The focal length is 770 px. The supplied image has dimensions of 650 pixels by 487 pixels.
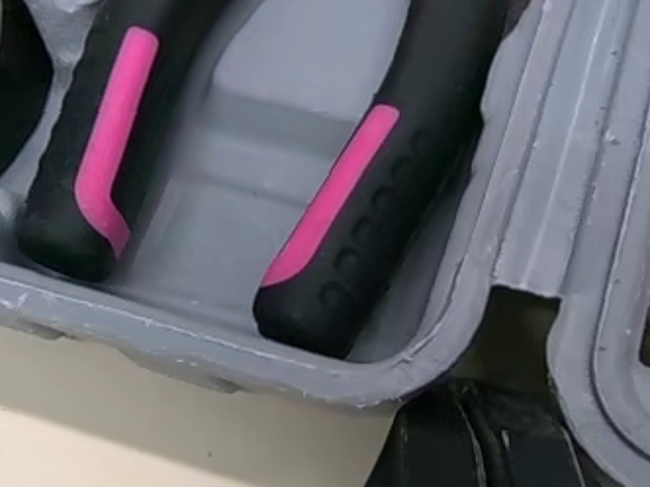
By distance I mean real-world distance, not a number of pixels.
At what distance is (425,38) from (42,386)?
0.07 meters

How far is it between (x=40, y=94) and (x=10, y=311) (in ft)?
0.13

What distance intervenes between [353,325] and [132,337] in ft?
0.08

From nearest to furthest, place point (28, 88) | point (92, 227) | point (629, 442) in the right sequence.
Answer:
point (629, 442), point (92, 227), point (28, 88)

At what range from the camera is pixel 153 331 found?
0.09 metres

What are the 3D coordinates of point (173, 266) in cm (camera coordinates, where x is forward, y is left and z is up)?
(10.6, 2.0, -0.3)

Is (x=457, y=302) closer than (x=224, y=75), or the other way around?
(x=457, y=302)

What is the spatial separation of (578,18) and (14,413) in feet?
0.30

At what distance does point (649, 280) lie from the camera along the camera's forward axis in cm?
8.6

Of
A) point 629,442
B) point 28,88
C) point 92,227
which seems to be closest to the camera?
point 629,442

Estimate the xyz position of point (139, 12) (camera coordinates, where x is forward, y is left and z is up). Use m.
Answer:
(0.109, 0.024, 0.030)

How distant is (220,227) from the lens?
10.7cm

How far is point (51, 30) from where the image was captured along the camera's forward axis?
4.69 inches

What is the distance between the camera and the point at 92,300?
0.09 meters

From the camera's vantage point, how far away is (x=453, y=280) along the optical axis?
0.09 metres

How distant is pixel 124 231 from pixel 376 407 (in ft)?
0.13

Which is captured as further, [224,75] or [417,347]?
[224,75]

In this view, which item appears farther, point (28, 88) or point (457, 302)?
point (28, 88)

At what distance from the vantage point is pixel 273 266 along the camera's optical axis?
0.308ft

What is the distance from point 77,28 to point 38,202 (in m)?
0.03

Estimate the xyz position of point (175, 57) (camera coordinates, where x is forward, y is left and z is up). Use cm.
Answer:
(11.0, 2.0, 2.5)

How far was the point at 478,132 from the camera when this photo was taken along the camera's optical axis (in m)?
0.10

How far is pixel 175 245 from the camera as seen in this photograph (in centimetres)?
10.7
